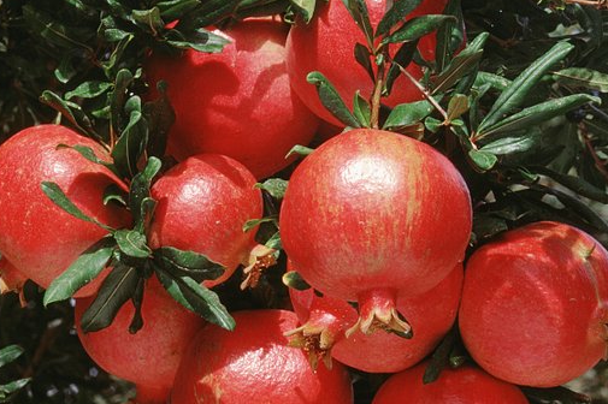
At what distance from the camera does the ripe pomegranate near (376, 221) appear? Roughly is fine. 86 centimetres
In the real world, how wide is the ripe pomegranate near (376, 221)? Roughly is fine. 9 centimetres
